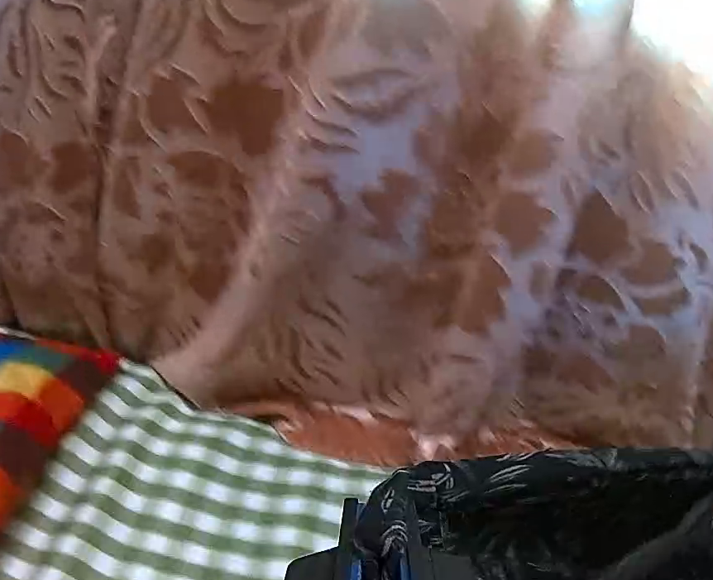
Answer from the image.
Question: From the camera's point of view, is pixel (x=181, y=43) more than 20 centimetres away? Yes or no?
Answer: yes

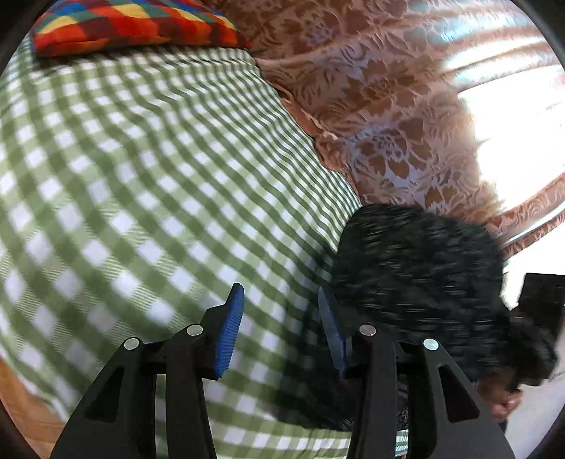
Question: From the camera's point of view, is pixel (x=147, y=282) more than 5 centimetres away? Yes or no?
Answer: yes

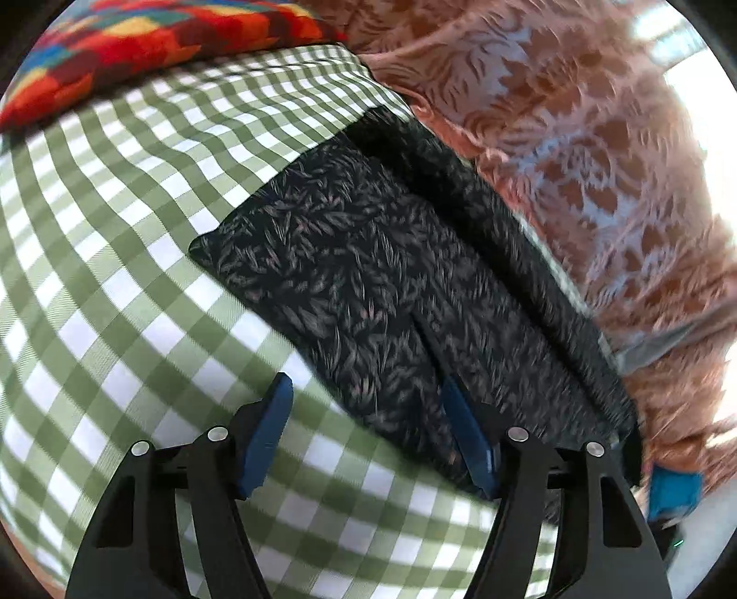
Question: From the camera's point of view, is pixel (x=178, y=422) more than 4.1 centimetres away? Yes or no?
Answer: yes

